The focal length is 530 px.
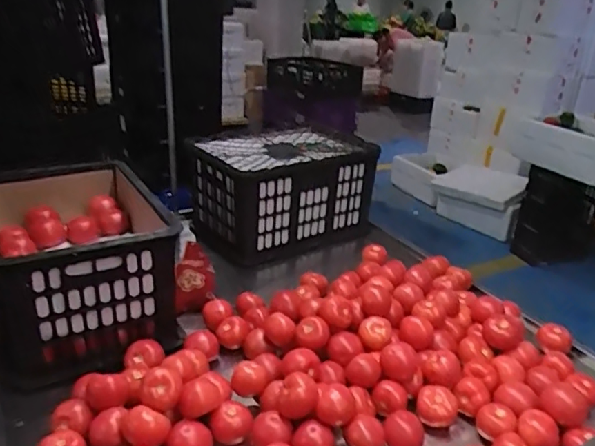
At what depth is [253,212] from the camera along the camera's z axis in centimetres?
134.2

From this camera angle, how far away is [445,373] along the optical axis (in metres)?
0.930

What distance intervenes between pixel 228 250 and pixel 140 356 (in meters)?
0.476

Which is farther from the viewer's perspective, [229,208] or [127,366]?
[229,208]

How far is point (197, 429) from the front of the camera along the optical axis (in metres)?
0.815

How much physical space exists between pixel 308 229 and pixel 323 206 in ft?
0.244

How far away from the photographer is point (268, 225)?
1380mm

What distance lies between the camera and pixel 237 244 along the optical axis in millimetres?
1380

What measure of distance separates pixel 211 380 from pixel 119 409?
0.153m

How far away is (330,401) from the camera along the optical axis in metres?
0.831

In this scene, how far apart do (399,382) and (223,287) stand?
0.635 metres

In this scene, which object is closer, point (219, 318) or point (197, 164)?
point (219, 318)

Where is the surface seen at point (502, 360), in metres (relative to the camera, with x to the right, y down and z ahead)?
(0.385, 0.257, 0.998)

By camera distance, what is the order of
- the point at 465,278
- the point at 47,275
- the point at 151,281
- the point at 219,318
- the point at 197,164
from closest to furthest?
the point at 47,275 < the point at 151,281 < the point at 219,318 < the point at 465,278 < the point at 197,164

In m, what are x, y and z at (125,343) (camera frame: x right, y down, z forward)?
(-0.327, 0.229, 1.011)

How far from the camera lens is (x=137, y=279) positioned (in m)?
0.966

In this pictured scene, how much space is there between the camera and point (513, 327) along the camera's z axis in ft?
3.350

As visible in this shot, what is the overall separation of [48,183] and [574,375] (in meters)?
1.144

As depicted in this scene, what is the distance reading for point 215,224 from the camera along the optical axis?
138.9 centimetres

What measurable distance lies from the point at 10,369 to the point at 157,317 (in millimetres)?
269

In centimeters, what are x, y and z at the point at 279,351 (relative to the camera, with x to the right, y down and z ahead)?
(-3.5, 24.6, 101.9)

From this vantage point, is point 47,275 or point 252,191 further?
point 252,191

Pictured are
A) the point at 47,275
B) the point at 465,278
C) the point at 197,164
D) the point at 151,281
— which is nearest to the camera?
the point at 47,275
